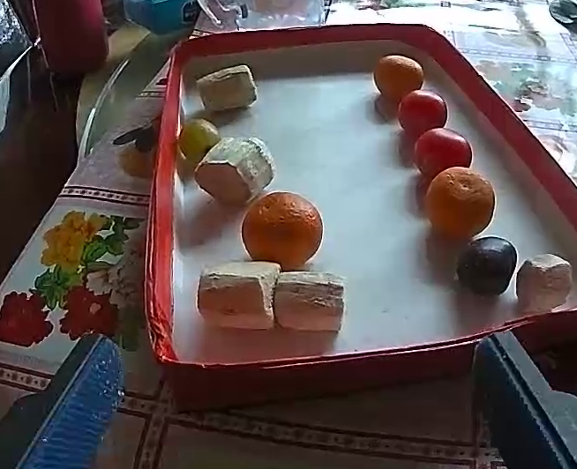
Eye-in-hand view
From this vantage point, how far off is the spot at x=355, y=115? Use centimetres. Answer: Maybe 36.0 cm.
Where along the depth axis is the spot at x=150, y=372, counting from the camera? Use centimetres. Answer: Roughly 21.8 cm.
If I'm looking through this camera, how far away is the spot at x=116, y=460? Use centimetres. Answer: Depth: 19.2 cm.
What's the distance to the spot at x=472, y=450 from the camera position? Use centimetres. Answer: It's about 18.4 cm away.
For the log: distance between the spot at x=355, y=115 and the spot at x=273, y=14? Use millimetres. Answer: My estimate is 140 mm.
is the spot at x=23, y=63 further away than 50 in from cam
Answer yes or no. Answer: No.
